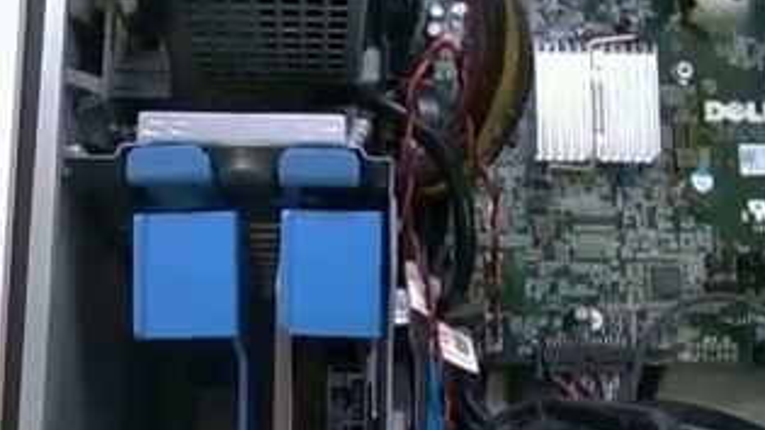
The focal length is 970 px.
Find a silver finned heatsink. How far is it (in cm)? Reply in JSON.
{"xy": [596, 88], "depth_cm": 34.2}
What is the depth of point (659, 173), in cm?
34.3
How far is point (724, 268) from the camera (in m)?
0.338
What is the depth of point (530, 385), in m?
0.336
